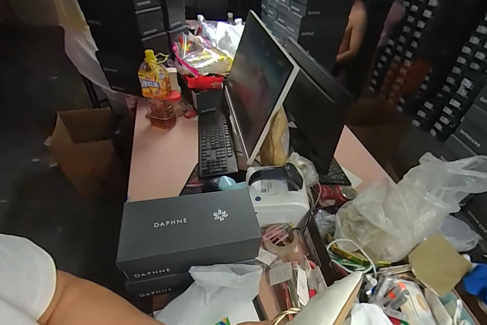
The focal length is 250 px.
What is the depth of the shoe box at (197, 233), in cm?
60.5
